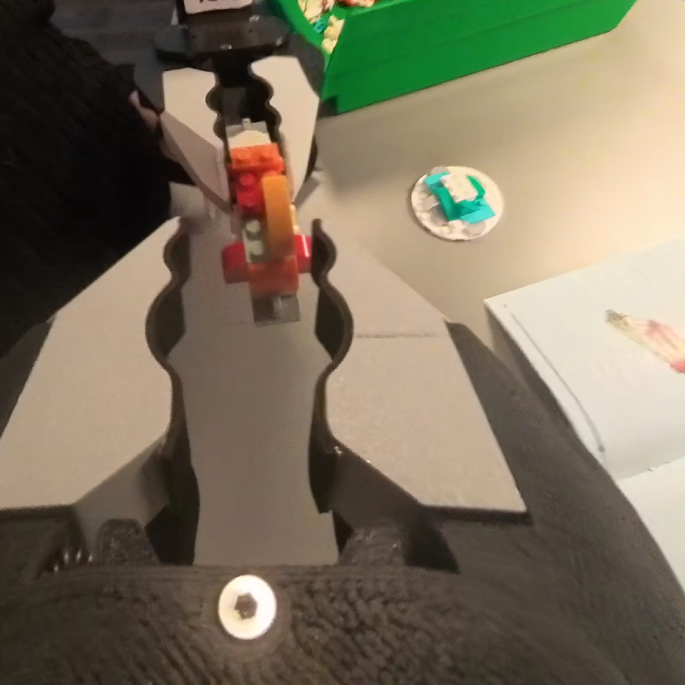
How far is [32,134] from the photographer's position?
0.201 meters

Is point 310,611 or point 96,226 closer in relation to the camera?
point 310,611

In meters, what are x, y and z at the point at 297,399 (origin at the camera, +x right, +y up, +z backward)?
(-0.031, -0.035, -0.321)

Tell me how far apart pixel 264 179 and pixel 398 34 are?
0.853ft

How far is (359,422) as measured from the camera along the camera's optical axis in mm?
79

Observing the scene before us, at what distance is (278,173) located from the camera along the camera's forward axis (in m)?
0.154

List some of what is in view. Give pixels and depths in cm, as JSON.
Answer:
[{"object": "model", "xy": [258, 227], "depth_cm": 15.1}, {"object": "desk", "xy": [553, 164], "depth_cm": 39.5}]

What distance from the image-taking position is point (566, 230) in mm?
376

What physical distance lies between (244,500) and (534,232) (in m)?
0.270

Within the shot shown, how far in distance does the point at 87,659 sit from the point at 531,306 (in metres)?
0.338

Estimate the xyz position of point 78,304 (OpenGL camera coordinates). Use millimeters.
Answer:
(-53, 7, -91)

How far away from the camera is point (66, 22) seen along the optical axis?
1382 millimetres

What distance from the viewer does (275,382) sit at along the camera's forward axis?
323mm

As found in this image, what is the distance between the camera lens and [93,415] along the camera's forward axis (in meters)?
0.073

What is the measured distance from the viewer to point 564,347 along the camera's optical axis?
33.2 cm

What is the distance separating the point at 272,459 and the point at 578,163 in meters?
0.317
